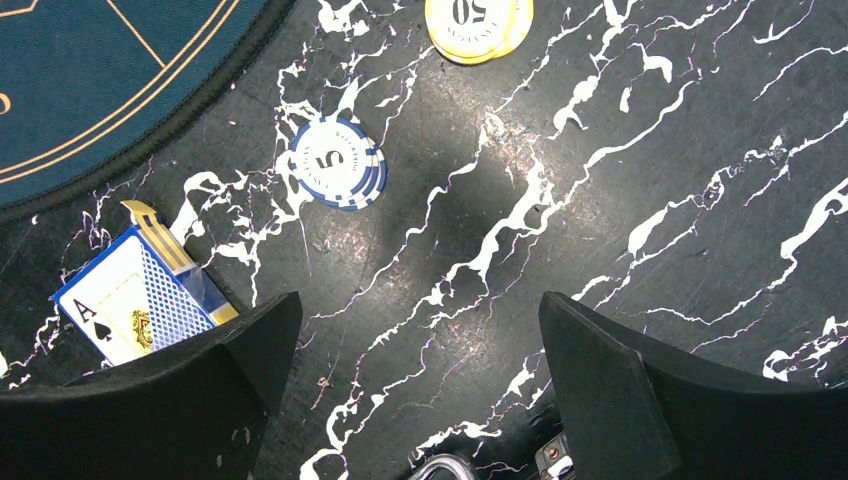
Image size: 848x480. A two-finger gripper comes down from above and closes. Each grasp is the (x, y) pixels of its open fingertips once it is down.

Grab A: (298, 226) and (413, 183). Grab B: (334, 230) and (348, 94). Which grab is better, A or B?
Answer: B

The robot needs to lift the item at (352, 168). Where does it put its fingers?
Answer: [[332, 96], [347, 230]]

